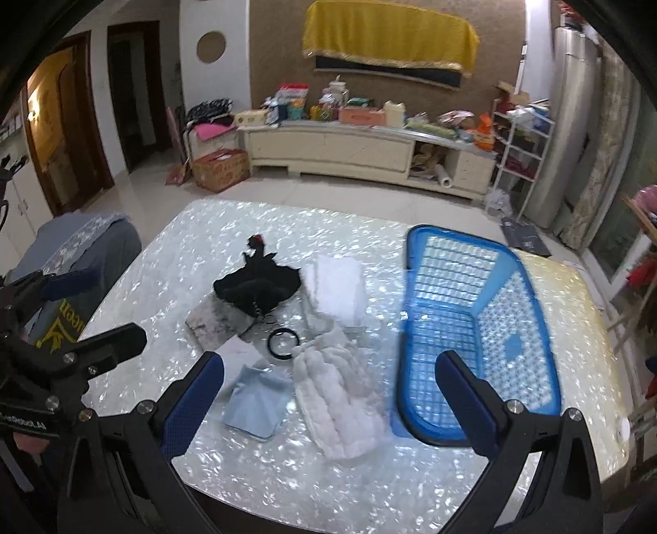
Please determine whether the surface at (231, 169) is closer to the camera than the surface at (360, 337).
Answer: no
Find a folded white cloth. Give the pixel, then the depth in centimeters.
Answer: (334, 287), 35 cm
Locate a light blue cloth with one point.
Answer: (258, 404)
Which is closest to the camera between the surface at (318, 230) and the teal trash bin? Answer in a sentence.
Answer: No teal trash bin in view, so I can't say.
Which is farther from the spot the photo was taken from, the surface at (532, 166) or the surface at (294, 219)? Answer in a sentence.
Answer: Out of the surface at (532, 166) and the surface at (294, 219), the one further from the camera is the surface at (532, 166).
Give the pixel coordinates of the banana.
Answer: I can't answer that: there isn't a banana in the photo.
